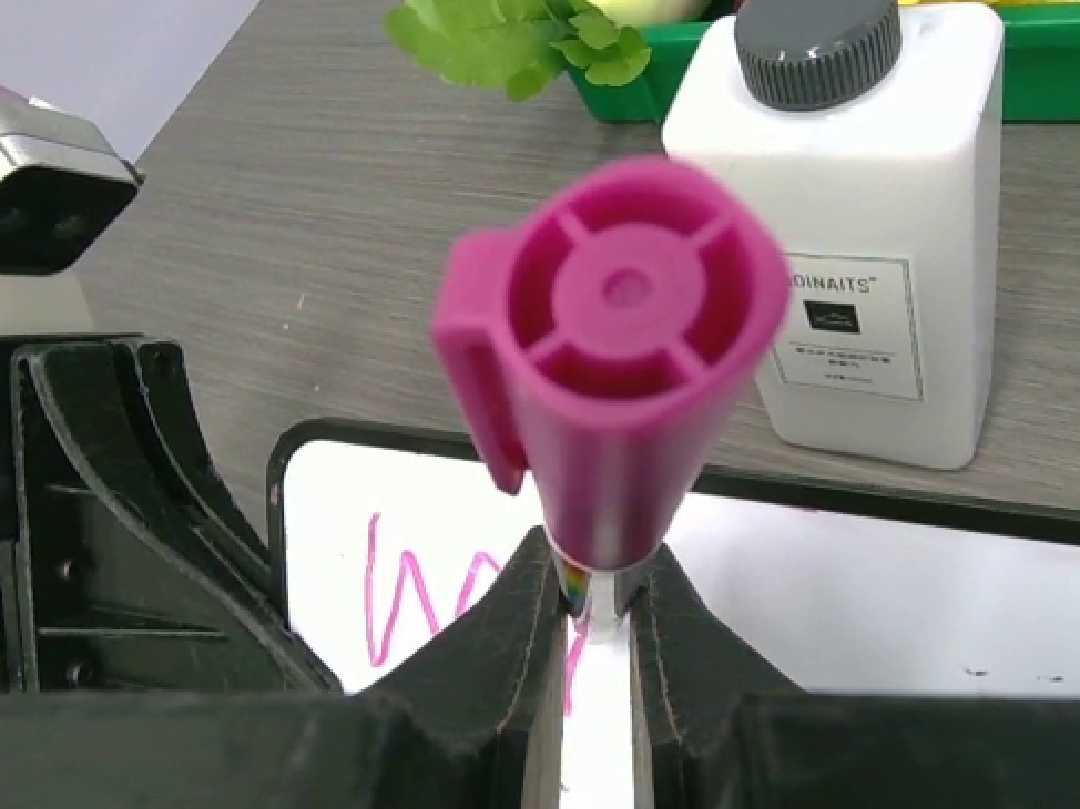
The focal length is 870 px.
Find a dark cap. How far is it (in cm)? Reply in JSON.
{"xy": [817, 32], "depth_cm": 18.3}
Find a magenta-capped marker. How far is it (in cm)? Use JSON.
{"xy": [604, 326], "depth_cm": 5.1}
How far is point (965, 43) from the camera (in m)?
0.189
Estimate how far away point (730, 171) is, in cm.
21.0
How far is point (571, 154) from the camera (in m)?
0.462
